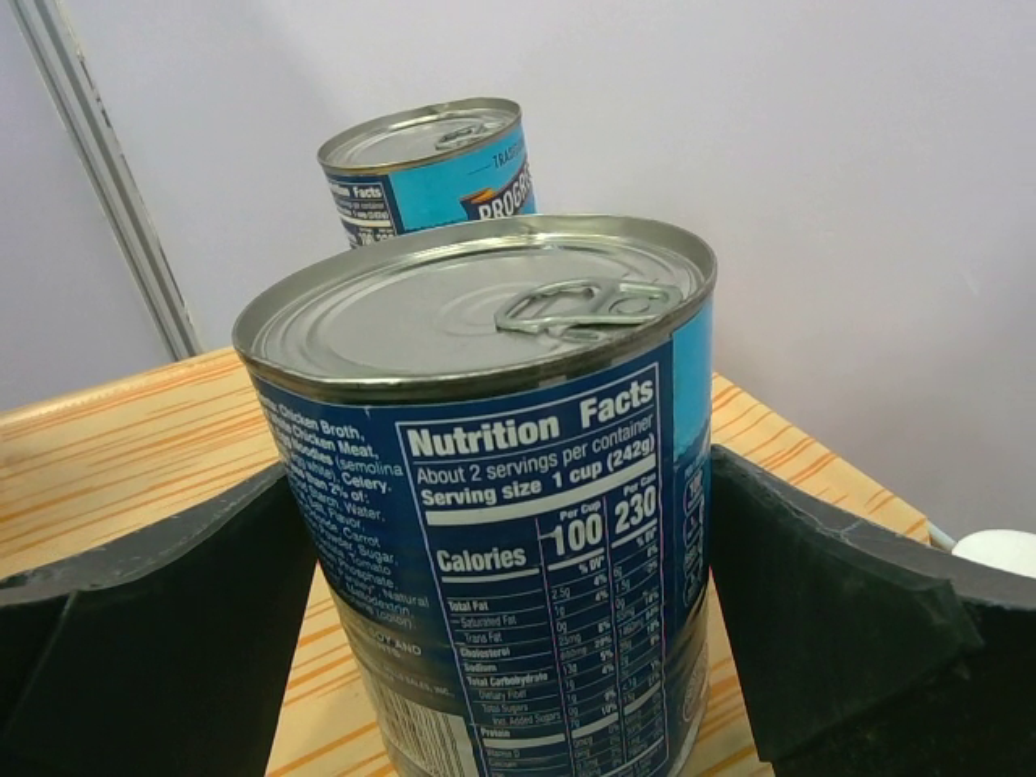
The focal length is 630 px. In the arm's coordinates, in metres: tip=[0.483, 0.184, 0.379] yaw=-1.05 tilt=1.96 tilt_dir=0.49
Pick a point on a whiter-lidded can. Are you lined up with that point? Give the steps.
Whiter-lidded can: at (483, 392)
Where the gripper would land, going straight down: (510, 461)
Offset right in the picture ~ 0.003 m
Offset up in the picture ~ -0.053 m (measured in the arm's xy plane; from this camera angle, the point appears above the landing spot)
Picture right, in the arm's axes = (cos(yaw), sin(yaw)) = (cos(-1.05), sin(-1.05)) = (0.498, -0.867)
Picture up, in the arm's axes = (-sin(yaw), cos(yaw)) = (0.867, 0.498)
Move = offset right * picture right + offset up * picture up = 0.003 * (0.498, -0.867) + (-0.053) * (0.867, 0.498) = (-0.044, -0.029) m
Target = tip + move = (0.483, 0.184) + (-0.044, -0.029) = (0.439, 0.155) m
Distance to move = sqrt((-0.044)**2 + (-0.029)**2) = 0.053 m
Lined up (within 0.02 m)? 0.053 >= 0.02, so no
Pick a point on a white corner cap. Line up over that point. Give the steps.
White corner cap: at (1006, 549)
Where the gripper would land, going straight down: (510, 461)
Offset right in the picture ~ 0.130 m
Offset up in the picture ~ 0.004 m
Picture right, in the arm's axes = (cos(yaw), sin(yaw)) = (cos(-1.05), sin(-1.05)) = (0.498, -0.867)
Picture up, in the arm's axes = (-sin(yaw), cos(yaw)) = (0.867, 0.498)
Move = offset right * picture right + offset up * picture up = 0.130 * (0.498, -0.867) + 0.004 * (0.867, 0.498) = (0.068, -0.111) m
Target = tip + move = (0.483, 0.184) + (0.068, -0.111) = (0.551, 0.073) m
Distance to move = sqrt(0.068**2 + (-0.111)**2) = 0.130 m
Lined up before the move (within 0.02 m)? 0.130 >= 0.02, so no
